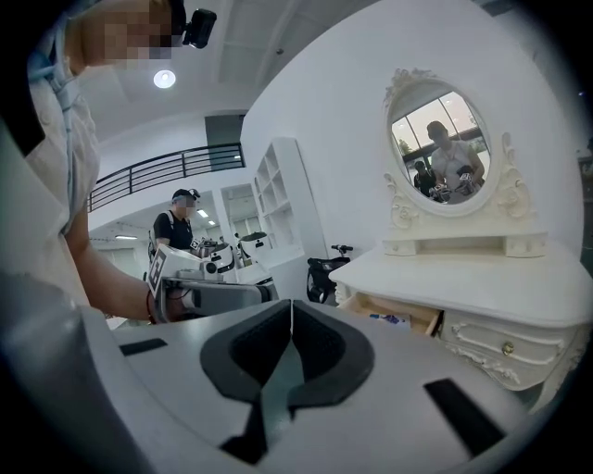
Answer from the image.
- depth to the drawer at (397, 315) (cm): 39
